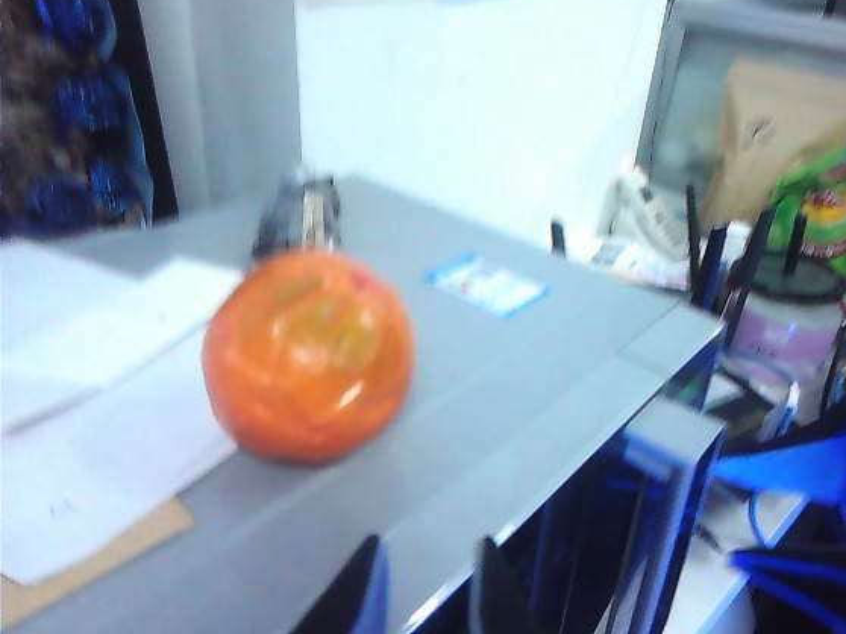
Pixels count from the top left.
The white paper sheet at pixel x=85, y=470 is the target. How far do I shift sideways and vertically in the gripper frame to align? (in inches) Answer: 5.5 to the left; 4.0 down
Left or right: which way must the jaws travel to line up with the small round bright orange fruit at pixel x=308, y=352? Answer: left
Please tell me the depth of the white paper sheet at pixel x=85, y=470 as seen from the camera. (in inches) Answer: 9.7
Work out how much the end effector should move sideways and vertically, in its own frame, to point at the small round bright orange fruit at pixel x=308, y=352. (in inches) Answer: 2.2 to the left; 2.2 down
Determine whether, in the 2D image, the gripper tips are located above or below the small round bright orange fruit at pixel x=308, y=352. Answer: Below.
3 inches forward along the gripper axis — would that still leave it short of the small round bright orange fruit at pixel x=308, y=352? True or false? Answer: True.
